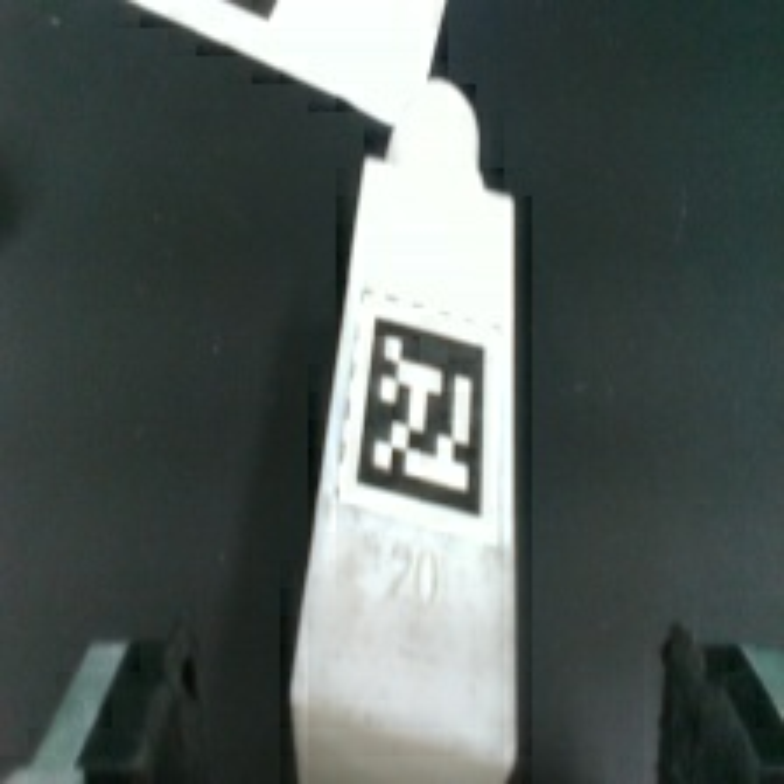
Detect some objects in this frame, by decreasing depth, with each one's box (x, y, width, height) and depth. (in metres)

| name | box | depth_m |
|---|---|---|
| white marker card | [336, 290, 164, 252] | 0.089 |
| white rectangular block | [290, 161, 228, 623] | 0.075 |

